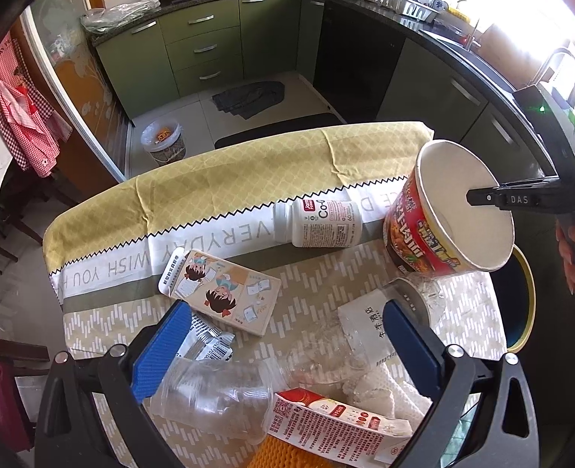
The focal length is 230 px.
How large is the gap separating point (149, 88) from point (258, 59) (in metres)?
0.762

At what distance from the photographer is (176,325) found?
90 millimetres

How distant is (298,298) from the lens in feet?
0.730

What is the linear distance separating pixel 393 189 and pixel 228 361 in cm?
27.7

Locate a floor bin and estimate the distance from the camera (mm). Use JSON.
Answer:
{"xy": [164, 140], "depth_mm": 1050}

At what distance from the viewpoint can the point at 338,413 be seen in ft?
0.422

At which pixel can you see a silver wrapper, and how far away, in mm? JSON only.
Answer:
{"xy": [210, 341], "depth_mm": 185}

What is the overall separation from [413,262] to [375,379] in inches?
4.57

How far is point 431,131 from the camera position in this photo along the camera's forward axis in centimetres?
33.7

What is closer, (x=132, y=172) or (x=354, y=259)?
(x=354, y=259)

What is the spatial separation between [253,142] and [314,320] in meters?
0.213

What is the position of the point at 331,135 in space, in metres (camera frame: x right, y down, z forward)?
(0.056, -0.126, 0.274)

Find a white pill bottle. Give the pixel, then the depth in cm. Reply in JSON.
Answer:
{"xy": [319, 223], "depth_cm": 20.6}

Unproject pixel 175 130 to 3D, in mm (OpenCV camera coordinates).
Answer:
(-588, -545, 1026)

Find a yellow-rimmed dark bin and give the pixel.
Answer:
(519, 296)

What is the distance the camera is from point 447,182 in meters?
0.211

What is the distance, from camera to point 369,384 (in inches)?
6.72

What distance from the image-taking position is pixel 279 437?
12.6 centimetres

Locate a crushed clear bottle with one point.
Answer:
(326,353)

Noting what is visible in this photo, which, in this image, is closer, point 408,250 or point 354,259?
point 408,250

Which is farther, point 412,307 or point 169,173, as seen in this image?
point 169,173

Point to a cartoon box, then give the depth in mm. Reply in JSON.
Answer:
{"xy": [224, 288], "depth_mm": 208}

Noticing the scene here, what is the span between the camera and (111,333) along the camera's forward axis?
0.629 feet
